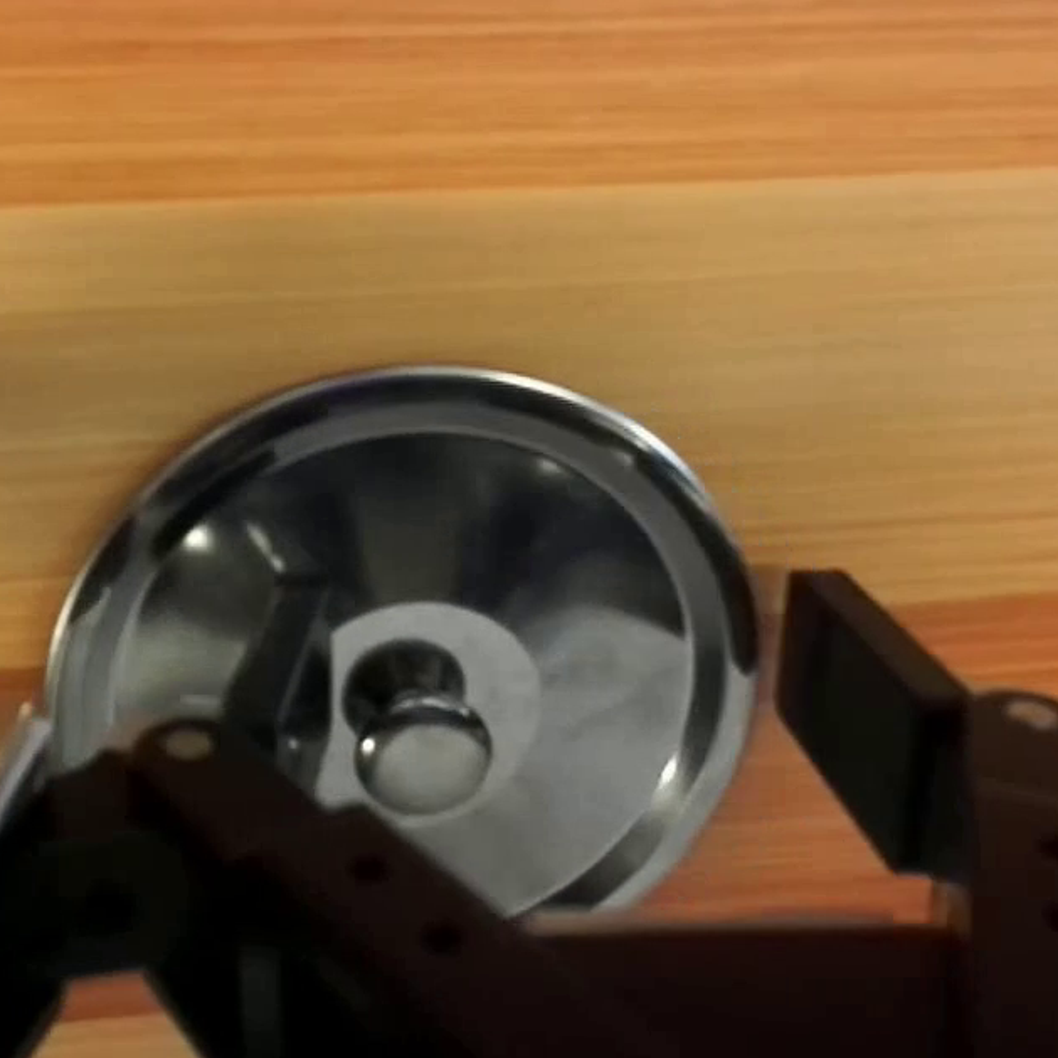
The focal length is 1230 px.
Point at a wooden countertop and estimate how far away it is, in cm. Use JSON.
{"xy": [559, 271], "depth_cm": 15.8}
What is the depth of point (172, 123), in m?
0.146
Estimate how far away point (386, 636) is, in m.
0.169
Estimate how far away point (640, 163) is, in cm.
15.3
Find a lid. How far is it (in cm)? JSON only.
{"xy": [559, 540], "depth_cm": 16.7}
